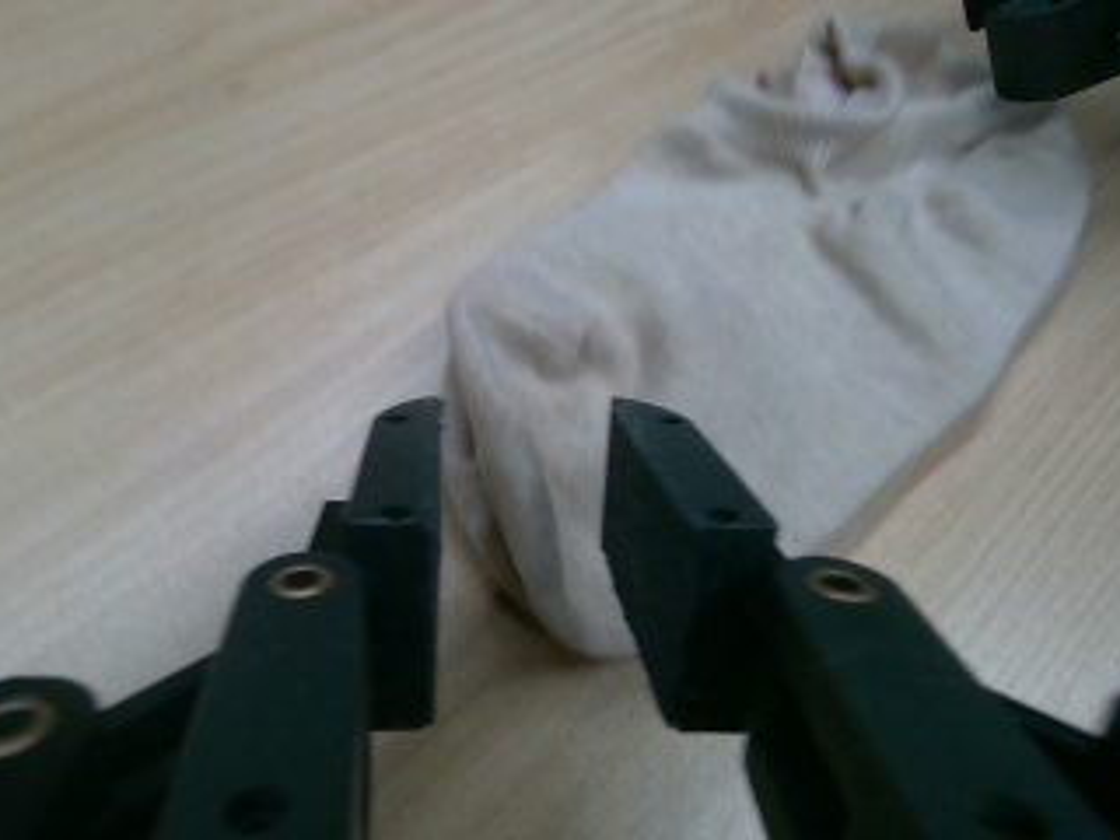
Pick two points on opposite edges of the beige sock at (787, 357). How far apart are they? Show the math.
Physical size ≈ 9.2 cm
Opposite edges: (635, 158), (884, 483)
Size in pixels = √((884 − 635)² + (483 − 158)²) = 409 px
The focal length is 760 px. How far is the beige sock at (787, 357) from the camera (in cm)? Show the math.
Depth = focal length × physical size / size in pixels = 760 × 9.2 / 409 = 17.1 cm
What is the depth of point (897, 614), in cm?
6.5
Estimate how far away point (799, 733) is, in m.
0.063
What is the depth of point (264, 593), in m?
0.067
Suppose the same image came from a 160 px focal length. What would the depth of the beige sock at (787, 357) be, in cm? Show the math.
Depth = focal length × physical size / size in pixels = 160 × 9.2 / 409 = 3.6 cm
